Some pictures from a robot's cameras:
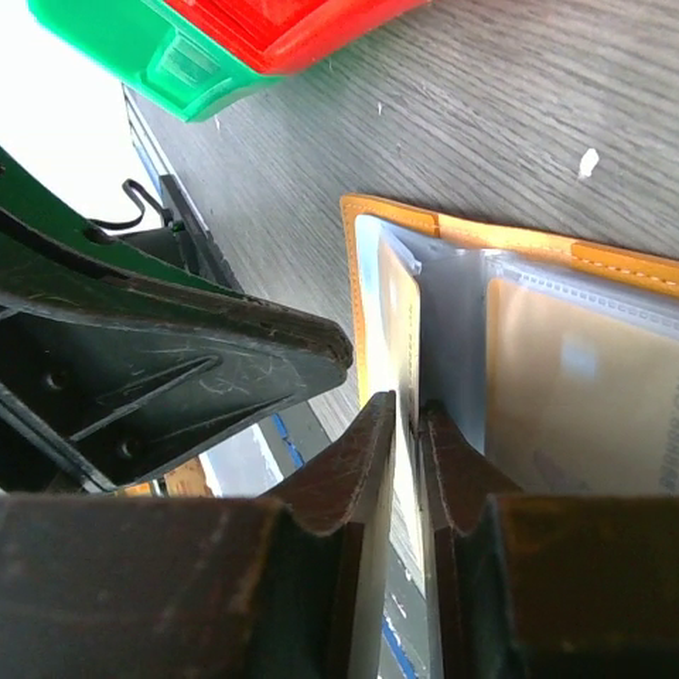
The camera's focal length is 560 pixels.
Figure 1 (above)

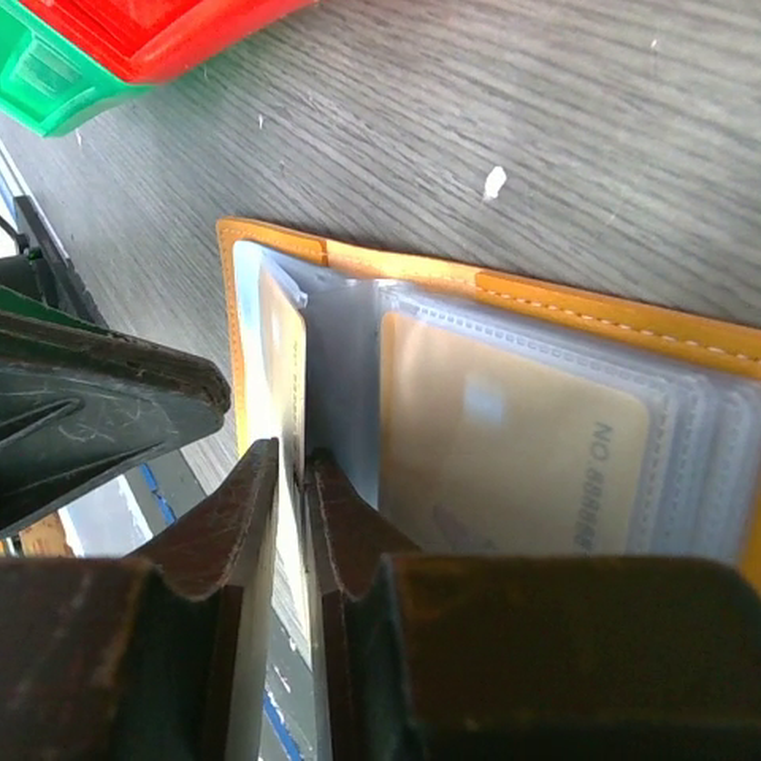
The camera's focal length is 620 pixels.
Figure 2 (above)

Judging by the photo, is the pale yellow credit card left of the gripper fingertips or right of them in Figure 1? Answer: right
